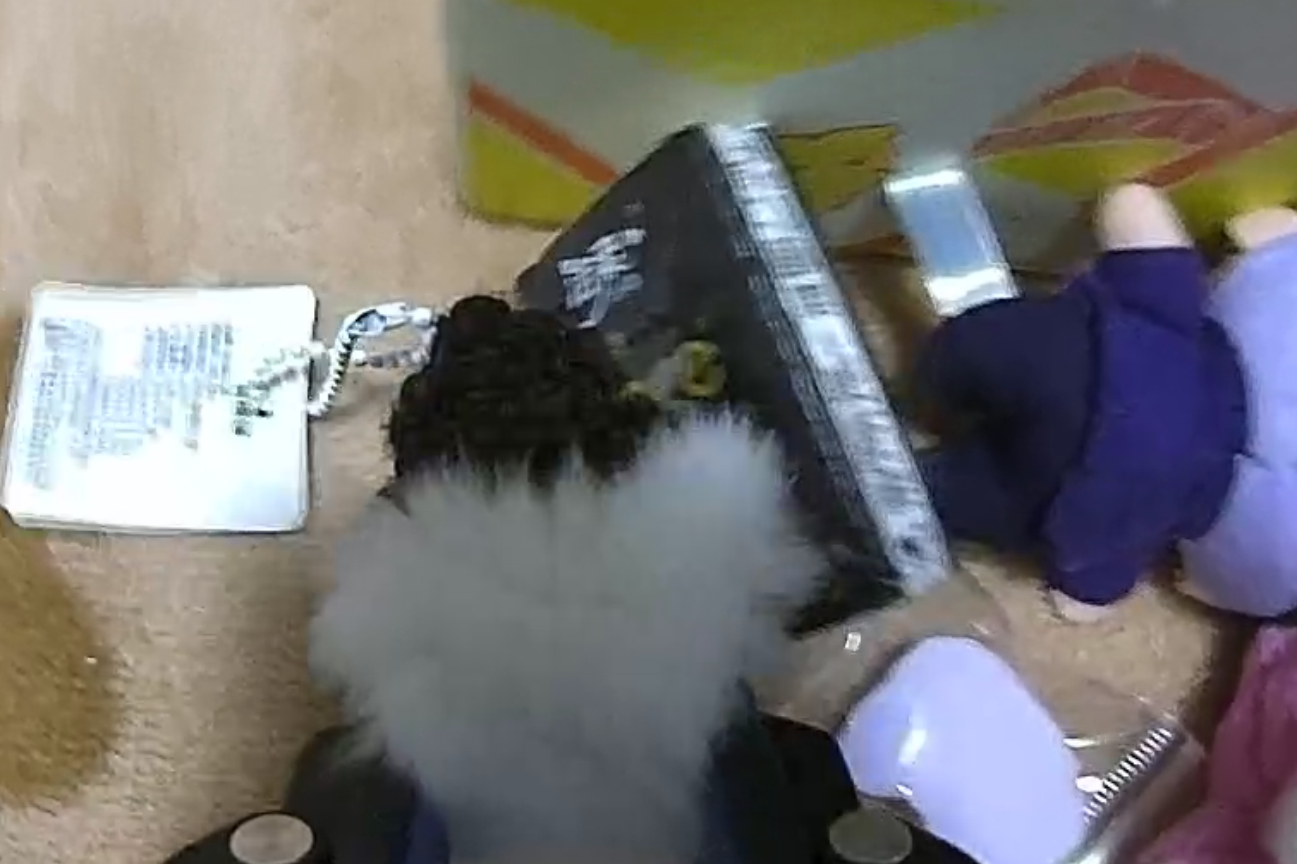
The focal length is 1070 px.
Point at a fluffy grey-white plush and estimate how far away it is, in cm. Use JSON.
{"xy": [564, 620], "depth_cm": 9.1}
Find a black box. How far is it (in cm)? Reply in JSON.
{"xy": [755, 346], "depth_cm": 12.5}
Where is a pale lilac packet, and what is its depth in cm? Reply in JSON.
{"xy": [959, 760], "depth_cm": 13.8}
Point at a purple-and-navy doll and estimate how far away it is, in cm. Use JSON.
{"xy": [1237, 416], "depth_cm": 12.8}
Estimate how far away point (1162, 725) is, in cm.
14.9
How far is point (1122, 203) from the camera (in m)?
0.14
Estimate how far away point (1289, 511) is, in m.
0.13
